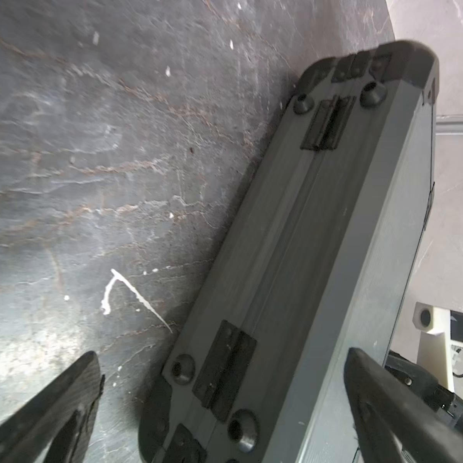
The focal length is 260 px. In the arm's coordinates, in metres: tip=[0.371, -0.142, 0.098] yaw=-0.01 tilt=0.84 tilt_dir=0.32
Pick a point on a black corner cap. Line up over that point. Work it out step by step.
Black corner cap: pixel (155, 415)
Going straight down, the gripper lands at: (119, 293)
Offset right in the image: about 0.009 m
Offset up in the image: about -0.075 m
Image right, in the arm's axes = (cos(yaw), sin(yaw)) = (cos(-0.01), sin(-0.01)) = (1.000, -0.010)
Image up, in the arm's axes = (-sin(yaw), cos(yaw)) = (0.010, 1.000)
Move = offset right * image right + offset up * image up = 0.009 * (1.000, -0.010) + (-0.075) * (0.010, 1.000) = (0.008, -0.075) m
Goal = tip + move = (0.371, -0.142) + (0.008, -0.075) = (0.379, -0.217) m
Distance to move = sqrt(0.008^2 + (-0.075)^2) = 0.075 m
Lined up before moving (within 0.02 m)? 0.075 >= 0.02, so no
